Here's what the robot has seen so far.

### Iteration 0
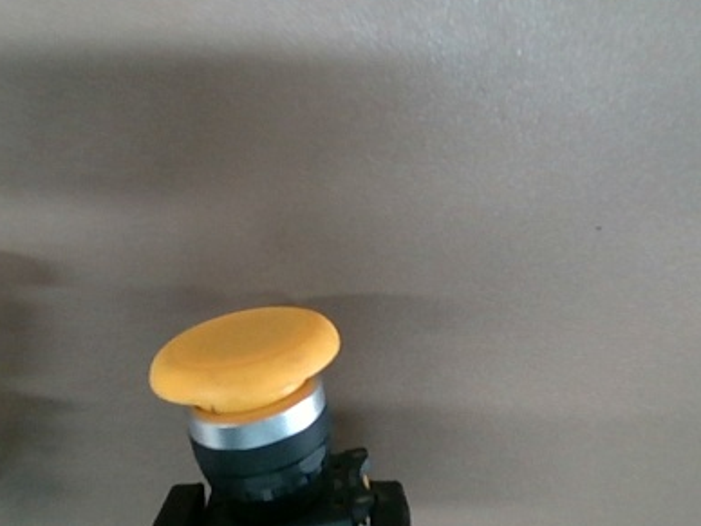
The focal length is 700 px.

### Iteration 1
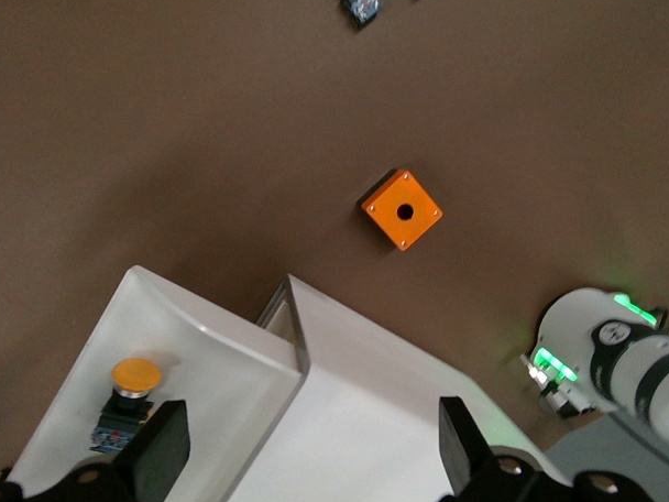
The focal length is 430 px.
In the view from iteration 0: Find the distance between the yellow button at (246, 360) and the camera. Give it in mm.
142 millimetres.
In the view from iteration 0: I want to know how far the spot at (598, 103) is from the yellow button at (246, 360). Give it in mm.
100 millimetres.
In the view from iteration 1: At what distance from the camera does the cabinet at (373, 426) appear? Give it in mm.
360 millimetres.
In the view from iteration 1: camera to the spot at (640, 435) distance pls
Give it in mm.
788 millimetres.
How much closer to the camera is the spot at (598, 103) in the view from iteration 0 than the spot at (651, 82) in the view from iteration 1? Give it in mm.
444 millimetres.
